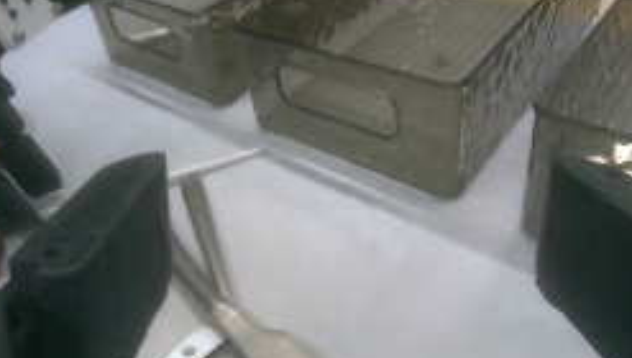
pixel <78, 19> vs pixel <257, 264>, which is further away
pixel <78, 19>
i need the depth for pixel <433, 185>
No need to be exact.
~308 millimetres
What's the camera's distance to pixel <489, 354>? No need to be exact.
~241 millimetres
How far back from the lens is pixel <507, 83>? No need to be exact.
~311 millimetres
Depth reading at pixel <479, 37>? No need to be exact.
~436 millimetres
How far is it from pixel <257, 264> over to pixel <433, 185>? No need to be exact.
~105 millimetres
